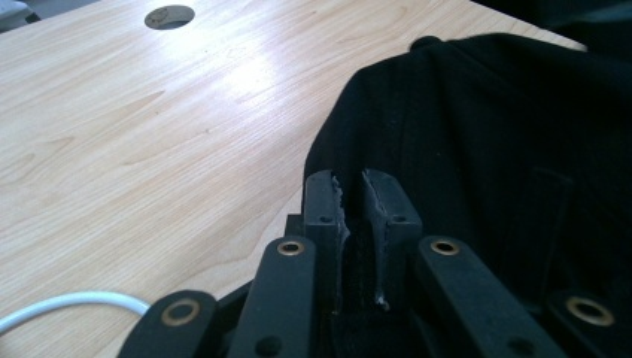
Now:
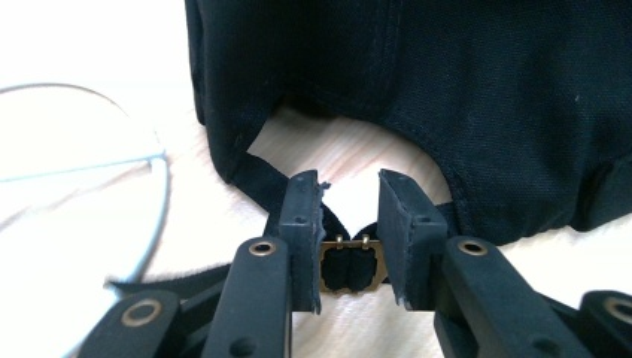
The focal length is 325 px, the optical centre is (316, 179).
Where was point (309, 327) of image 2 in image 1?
out of view
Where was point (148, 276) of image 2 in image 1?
out of view
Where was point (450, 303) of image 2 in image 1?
on the gripper
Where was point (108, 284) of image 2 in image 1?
out of view
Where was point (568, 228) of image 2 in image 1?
out of view
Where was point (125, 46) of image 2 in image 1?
[177, 257]
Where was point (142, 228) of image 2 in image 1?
out of view
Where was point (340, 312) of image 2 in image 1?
out of view
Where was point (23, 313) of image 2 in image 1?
out of view
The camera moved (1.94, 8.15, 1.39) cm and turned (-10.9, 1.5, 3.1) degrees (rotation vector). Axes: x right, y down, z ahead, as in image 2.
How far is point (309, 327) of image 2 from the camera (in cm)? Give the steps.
Same point in image 1: out of view, so can't triangulate
Depth by eye ≈ 11.0 cm
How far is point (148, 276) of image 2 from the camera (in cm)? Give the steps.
Same point in image 1: out of view, so can't triangulate
Depth by eye ≈ 11.7 cm
